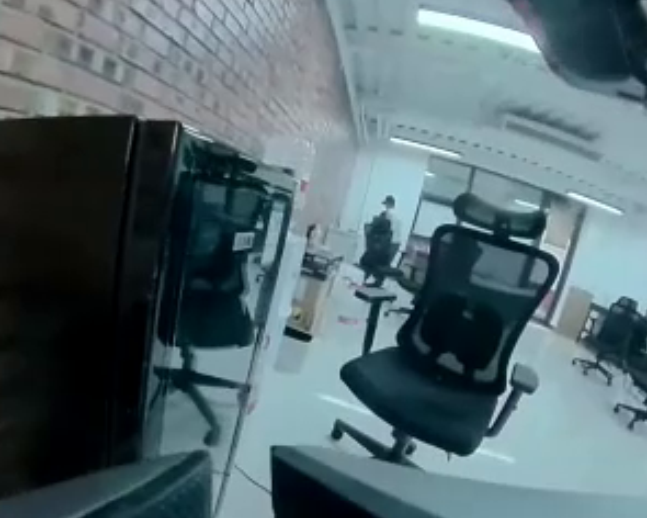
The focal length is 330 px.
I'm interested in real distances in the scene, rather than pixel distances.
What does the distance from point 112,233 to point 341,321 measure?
97.73 inches

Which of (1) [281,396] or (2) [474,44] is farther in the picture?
(2) [474,44]

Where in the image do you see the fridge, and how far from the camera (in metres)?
(51, 301), 0.278 metres

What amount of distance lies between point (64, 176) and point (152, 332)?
181 millimetres

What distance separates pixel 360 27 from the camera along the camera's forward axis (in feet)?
10.274

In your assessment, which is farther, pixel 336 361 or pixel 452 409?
pixel 336 361

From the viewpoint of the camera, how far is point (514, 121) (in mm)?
4050

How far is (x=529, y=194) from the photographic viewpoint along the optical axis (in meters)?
5.114

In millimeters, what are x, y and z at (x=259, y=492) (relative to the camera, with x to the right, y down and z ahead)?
(-190, 848, 1027)

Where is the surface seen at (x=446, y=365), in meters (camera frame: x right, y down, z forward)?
(0.515, 0.425, 1.343)

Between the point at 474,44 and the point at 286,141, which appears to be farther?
the point at 474,44

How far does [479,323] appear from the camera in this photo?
130.3 centimetres

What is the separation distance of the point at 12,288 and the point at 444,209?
5.514m

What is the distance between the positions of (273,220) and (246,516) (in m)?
1.007

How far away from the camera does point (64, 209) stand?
0.260 m

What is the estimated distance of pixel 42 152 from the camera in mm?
259

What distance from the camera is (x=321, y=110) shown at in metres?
2.733

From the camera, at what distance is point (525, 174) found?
499.5 centimetres
